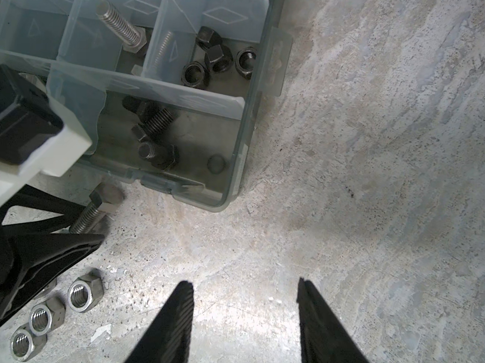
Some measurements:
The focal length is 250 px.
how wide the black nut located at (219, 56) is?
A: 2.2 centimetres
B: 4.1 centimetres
A

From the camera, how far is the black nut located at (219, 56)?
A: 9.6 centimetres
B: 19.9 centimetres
B

